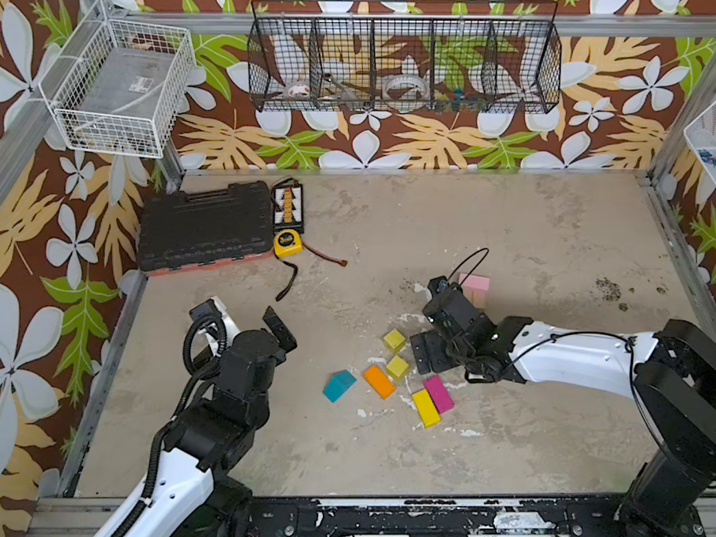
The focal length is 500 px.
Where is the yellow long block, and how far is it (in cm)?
(427, 408), 86.6 cm
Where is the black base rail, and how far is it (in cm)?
(552, 523), 76.6 cm
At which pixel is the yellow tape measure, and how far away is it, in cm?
(287, 243), 106.6 cm
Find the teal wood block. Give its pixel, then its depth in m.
(341, 383), 0.881 m
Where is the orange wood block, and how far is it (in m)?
(372, 374), 0.902 m
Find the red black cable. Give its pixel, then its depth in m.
(343, 262), 1.066 m
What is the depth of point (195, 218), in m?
1.091
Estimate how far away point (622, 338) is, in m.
0.534
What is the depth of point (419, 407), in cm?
86.9
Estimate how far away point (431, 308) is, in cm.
73.2
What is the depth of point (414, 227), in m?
1.127
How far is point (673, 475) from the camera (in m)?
0.557
